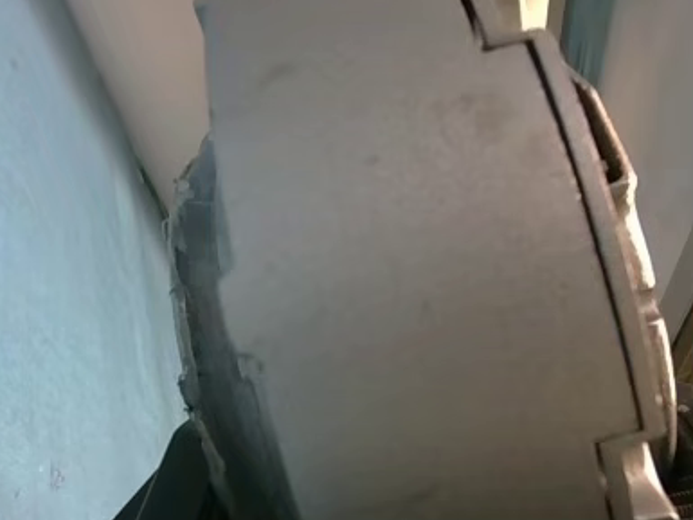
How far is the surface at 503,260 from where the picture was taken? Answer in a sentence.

In this image, the depth of the surface at 503,260 is roughly 2.6 inches.

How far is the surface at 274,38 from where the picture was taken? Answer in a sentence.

In this image, the depth of the surface at 274,38 is roughly 3.0 inches.

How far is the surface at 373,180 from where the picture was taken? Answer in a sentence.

In this image, the depth of the surface at 373,180 is roughly 2.7 inches.

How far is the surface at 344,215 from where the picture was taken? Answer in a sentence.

In this image, the depth of the surface at 344,215 is roughly 2.7 inches.

